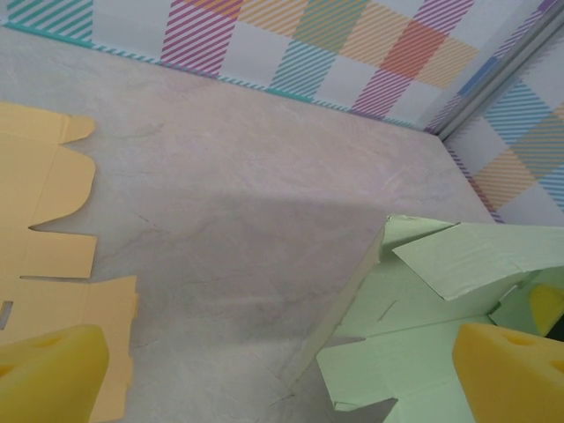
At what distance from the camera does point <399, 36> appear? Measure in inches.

22.0 inches.

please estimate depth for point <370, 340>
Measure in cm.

22.5 centimetres.

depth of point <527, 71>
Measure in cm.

63.8 centimetres.

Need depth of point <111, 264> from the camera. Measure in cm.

28.3 centimetres.

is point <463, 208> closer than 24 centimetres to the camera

No.

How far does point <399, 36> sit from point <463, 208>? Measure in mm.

307 millimetres.

